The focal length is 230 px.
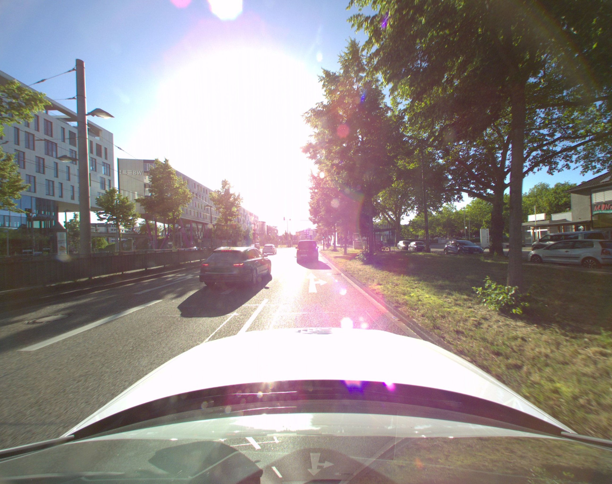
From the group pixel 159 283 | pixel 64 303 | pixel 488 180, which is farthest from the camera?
pixel 488 180

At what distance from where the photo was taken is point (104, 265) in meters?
8.94

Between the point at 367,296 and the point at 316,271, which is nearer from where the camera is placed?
the point at 367,296

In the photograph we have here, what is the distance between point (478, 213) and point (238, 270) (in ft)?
271

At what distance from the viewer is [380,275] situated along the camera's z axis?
942 centimetres

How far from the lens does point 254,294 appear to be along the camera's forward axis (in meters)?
7.21

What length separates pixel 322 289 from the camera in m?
7.92

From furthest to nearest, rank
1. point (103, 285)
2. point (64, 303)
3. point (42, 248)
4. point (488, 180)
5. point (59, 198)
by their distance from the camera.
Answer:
point (59, 198) > point (42, 248) > point (488, 180) > point (103, 285) > point (64, 303)

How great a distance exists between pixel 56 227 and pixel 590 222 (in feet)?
191

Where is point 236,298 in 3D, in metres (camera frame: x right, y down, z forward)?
(-2.16, 1.68, 6.72)

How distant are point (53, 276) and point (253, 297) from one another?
20.9ft

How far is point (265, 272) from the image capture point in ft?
34.6

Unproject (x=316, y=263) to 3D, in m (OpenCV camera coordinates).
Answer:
(0.47, 1.80, 18.09)

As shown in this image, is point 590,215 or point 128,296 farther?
point 590,215

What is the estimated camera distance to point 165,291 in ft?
26.1

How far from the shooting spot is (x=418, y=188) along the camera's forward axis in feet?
82.7

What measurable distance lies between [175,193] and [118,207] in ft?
46.4

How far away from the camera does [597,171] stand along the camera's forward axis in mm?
17102

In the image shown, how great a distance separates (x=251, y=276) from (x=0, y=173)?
18.5m

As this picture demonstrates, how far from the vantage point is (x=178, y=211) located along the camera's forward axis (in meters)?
15.0

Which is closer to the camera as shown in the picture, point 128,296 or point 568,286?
point 568,286

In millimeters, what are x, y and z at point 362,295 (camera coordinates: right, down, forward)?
(1562, 1641, 6911)

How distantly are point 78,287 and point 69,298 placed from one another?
1005mm
